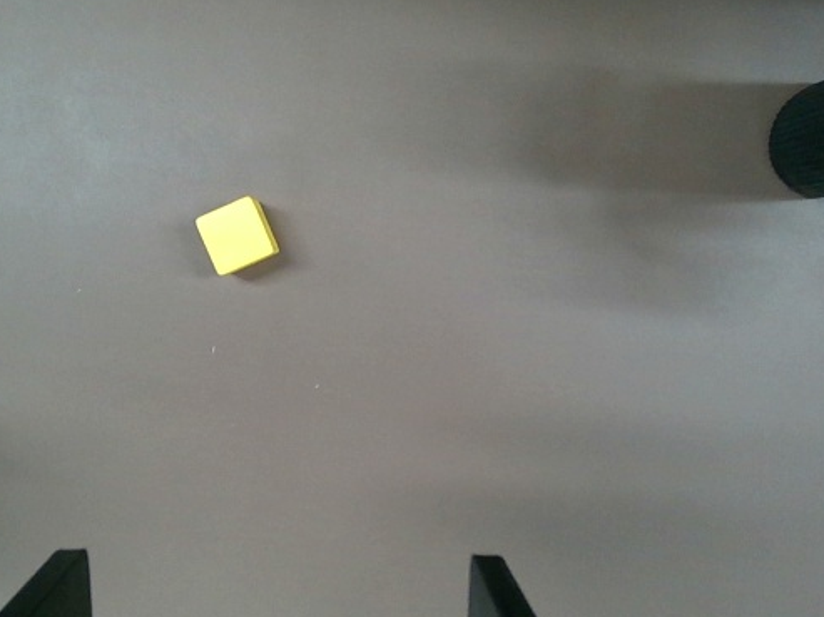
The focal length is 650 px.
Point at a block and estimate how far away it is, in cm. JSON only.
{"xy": [236, 233], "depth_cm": 51.4}
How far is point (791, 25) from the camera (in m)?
0.53
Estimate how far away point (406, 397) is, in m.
0.58
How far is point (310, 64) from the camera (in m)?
0.54
